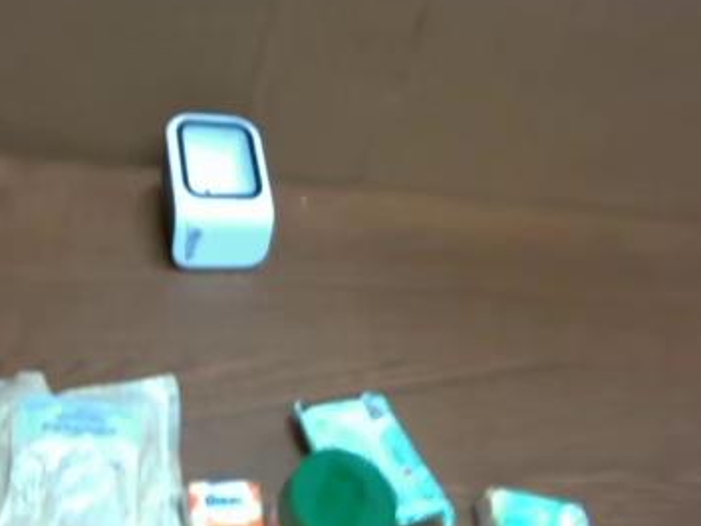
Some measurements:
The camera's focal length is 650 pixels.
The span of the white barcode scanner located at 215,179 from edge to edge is 9.0 cm.
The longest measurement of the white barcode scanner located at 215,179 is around 14.0 cm.
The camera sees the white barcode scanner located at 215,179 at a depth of 56.5 cm.
